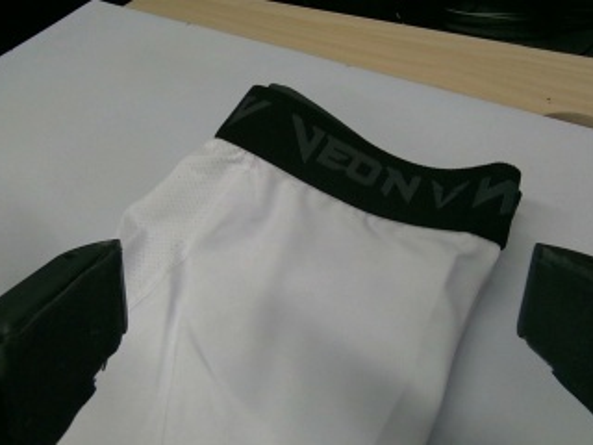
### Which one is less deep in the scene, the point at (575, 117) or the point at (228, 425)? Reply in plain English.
Of the point at (575, 117) and the point at (228, 425), the shallower in depth is the point at (228, 425).

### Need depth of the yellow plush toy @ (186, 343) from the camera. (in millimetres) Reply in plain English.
There isn't a yellow plush toy in this view.

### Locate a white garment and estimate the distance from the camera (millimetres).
(297, 325), 180 mm

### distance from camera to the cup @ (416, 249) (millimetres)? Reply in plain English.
I can't tell, because I don't see any cup.

